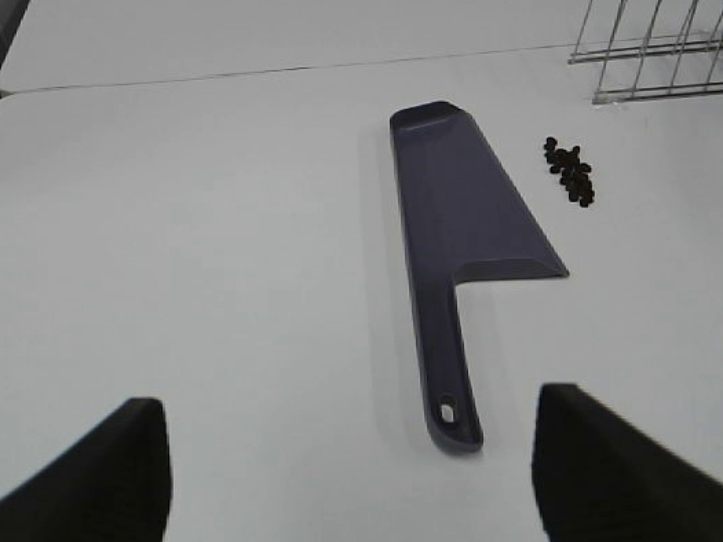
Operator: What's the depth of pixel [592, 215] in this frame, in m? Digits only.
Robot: 0.545
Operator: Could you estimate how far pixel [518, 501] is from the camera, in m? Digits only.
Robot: 0.391
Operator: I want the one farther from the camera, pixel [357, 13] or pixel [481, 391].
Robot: pixel [357, 13]
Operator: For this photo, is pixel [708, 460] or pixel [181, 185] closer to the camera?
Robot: pixel [708, 460]
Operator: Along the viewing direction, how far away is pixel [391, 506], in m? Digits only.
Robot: 0.390
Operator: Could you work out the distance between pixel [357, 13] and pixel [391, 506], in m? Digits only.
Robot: 0.570
